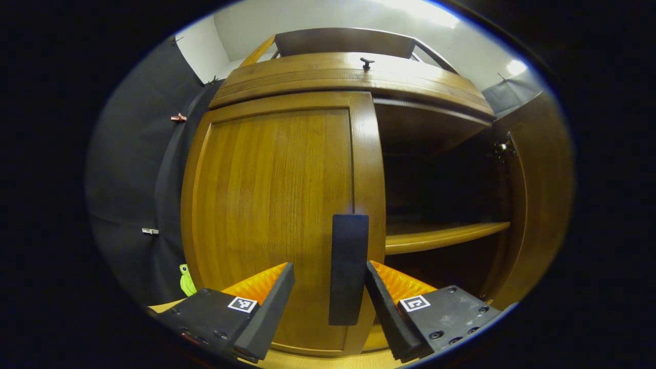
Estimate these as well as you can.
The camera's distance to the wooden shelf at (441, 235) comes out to 7.2 in.
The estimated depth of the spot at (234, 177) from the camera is 7.1 in.
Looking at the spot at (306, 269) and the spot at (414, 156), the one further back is the spot at (414, 156).
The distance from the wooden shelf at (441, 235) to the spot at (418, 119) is 8.6 in.
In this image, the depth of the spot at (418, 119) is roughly 9.2 in.
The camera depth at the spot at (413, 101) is 7.7 in.
